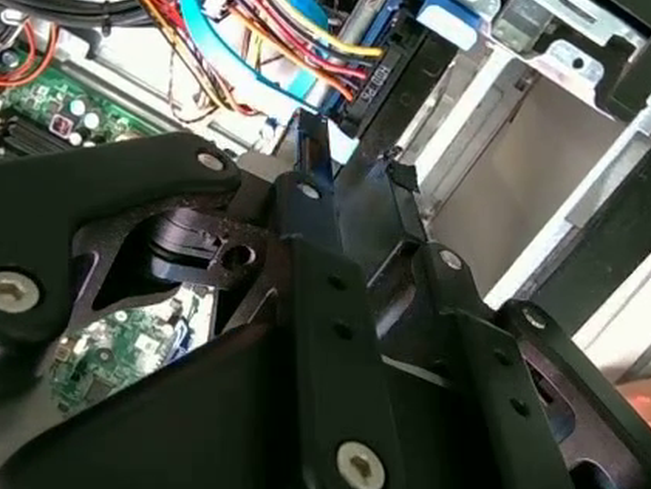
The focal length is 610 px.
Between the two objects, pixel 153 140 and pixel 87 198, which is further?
pixel 153 140

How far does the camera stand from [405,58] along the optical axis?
0.580ft

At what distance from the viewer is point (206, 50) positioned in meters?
0.167

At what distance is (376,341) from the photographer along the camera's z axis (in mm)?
86

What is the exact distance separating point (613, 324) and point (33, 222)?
392mm

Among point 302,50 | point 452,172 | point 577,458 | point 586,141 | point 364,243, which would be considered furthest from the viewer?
point 452,172

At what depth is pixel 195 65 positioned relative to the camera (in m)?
0.254

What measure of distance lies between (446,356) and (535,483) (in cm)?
2.8

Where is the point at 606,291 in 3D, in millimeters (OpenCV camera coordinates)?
(83, 14, 183)

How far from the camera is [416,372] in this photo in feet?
0.307

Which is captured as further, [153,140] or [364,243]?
[364,243]

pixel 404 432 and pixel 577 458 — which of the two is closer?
pixel 404 432

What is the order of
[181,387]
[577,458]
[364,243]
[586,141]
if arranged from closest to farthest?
[181,387], [577,458], [364,243], [586,141]

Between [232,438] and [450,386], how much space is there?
0.038 metres

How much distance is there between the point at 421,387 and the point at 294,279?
2.4 cm

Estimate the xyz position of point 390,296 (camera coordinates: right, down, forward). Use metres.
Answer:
(0.014, 0.011, 0.129)

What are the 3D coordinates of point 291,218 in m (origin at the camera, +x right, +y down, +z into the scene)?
(-0.006, -0.005, 0.109)

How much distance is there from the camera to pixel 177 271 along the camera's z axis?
0.111 m

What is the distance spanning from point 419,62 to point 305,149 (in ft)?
0.192

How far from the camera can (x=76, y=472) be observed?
2.29 inches

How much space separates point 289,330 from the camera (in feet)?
0.268

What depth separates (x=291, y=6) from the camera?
0.161 m

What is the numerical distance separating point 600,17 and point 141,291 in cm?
13.2
